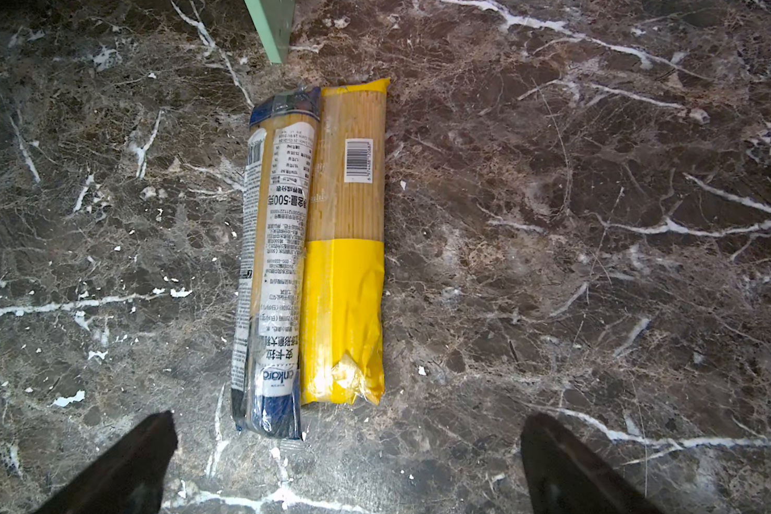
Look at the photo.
Should you shift left or right to be lined up with the blue-ended Ankara bag at column 275, row 261?
left
How far must the fingertips go to be at the yellow bag at column 345, row 261? (Unit: inches)
7.7 inches
Suppose you drive the end effector forward by 15 inches. Would you still come up short of the blue-ended Ankara bag at column 275, row 261? True or false?
false
